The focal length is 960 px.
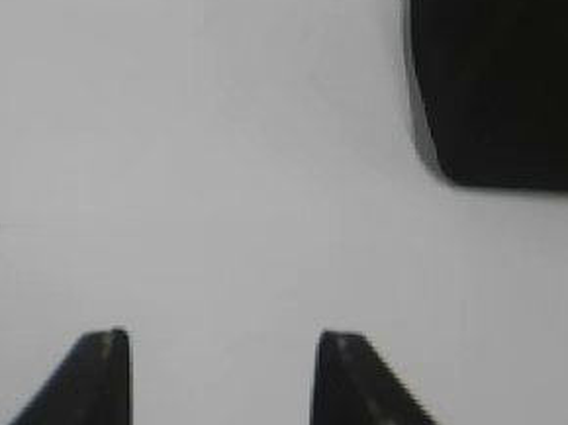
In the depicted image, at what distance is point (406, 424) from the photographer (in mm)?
96

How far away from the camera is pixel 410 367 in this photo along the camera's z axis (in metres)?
0.330

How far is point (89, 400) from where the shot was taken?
9.7cm

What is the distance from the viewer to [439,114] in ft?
1.294

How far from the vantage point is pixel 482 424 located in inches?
12.68

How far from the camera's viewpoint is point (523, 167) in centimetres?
39.4

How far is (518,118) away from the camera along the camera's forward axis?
0.377 meters

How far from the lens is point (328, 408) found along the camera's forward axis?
0.352ft

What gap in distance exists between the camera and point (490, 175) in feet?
1.300
